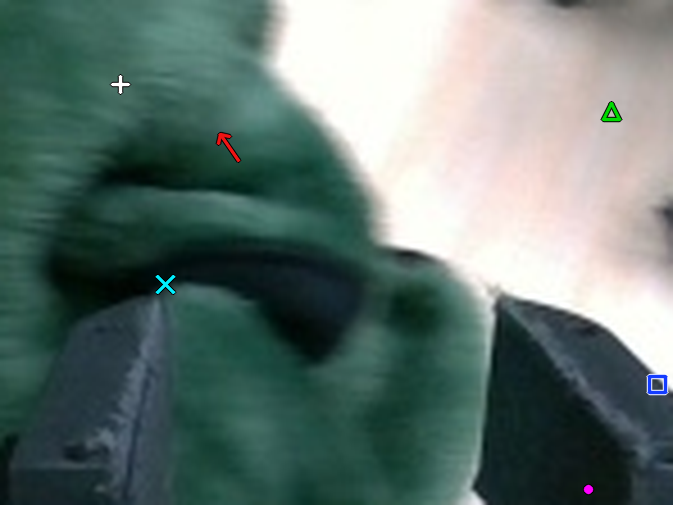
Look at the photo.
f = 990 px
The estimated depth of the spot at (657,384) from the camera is 0.086 metres.
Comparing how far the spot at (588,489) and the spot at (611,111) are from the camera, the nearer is the spot at (588,489).
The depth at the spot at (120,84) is 0.137 metres.
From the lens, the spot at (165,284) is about 0.138 metres away.
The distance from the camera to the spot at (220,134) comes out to 0.141 metres.
